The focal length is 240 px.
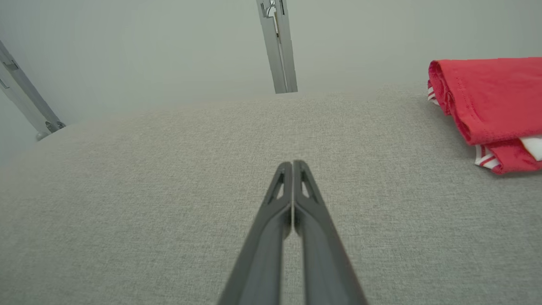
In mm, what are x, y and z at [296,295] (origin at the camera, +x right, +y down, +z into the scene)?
(19, 103, 169)

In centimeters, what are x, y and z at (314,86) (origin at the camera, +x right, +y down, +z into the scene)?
(13.9, -21.3, 74.9)

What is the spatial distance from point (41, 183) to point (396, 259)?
1.564 feet

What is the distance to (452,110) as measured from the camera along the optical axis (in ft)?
0.83

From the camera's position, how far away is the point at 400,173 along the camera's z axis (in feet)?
0.75

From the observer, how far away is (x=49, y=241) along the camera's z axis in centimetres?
26.0

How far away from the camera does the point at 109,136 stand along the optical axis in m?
0.44

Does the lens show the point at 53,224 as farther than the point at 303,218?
Yes

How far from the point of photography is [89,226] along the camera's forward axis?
26.2 cm

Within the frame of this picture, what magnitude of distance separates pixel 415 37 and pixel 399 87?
0.35 meters

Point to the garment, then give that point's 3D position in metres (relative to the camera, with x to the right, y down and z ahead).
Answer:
[512, 103], at (0.245, -0.050, 0.217)

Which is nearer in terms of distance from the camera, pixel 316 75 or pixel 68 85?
pixel 316 75

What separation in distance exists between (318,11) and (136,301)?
0.70 metres

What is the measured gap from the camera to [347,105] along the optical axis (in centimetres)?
36.1

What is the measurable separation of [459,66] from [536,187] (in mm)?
157

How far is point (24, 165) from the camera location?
0.43 meters

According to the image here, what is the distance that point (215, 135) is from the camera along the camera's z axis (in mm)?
355

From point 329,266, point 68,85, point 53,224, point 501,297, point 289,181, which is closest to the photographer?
point 329,266
